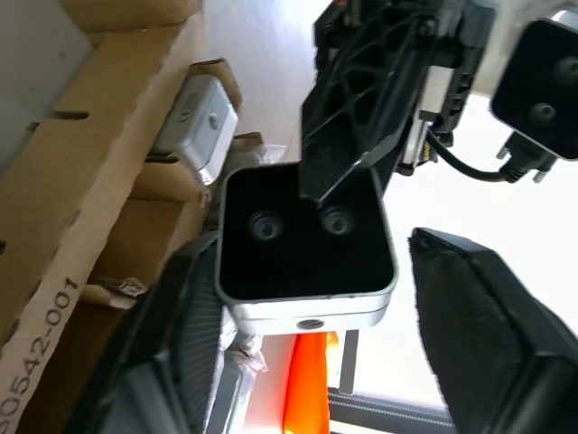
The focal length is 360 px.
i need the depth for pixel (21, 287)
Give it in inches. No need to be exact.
approx. 3 in
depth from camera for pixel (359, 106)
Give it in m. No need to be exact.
approx. 0.09 m
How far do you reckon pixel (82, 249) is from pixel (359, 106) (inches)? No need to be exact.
approx. 3 in
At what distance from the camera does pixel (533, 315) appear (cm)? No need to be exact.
approx. 6 cm
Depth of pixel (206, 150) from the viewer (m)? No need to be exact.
approx. 0.13 m
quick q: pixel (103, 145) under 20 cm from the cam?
yes
